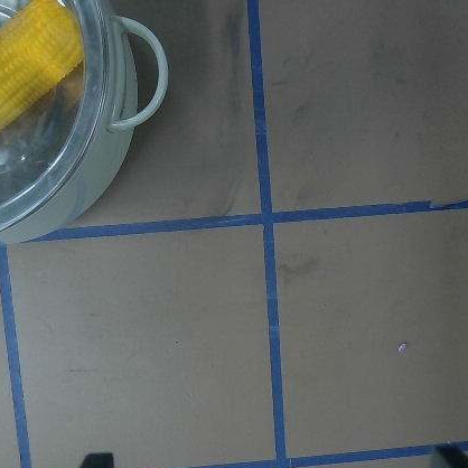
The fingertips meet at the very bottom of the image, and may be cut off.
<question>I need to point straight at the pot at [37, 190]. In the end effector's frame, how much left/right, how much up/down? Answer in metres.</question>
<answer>Move 0.138 metres to the left and 0.092 metres up.</answer>
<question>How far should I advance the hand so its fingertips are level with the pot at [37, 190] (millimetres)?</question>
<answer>Around 186 millimetres to go.</answer>
